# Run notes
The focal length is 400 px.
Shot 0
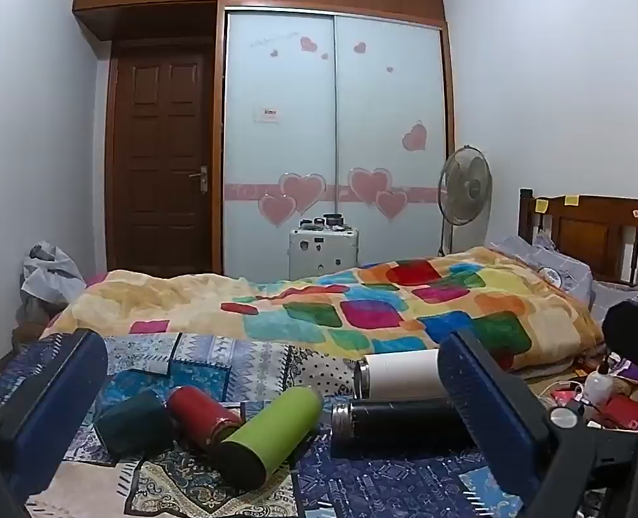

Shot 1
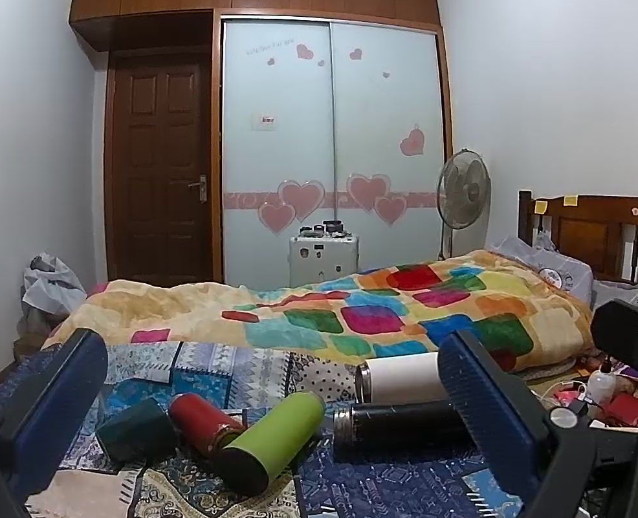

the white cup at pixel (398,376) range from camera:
534 millimetres.
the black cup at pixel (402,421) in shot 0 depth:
449 millimetres.
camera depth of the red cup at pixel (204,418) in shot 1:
442 millimetres.
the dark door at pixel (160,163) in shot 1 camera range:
2748 millimetres.
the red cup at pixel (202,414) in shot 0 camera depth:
438 millimetres.
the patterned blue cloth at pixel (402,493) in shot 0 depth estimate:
369 millimetres.
